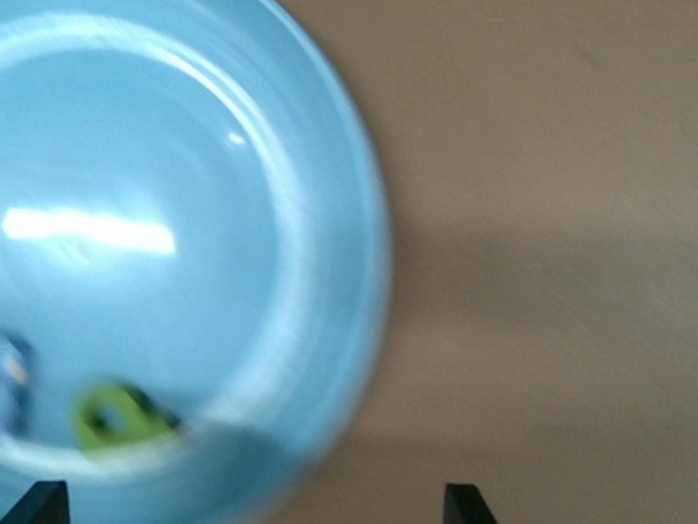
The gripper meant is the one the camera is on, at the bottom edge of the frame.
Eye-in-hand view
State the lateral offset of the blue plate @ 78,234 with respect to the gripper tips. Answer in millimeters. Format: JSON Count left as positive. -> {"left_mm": 63}
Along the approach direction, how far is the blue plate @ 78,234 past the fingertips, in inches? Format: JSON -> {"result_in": 2.2}
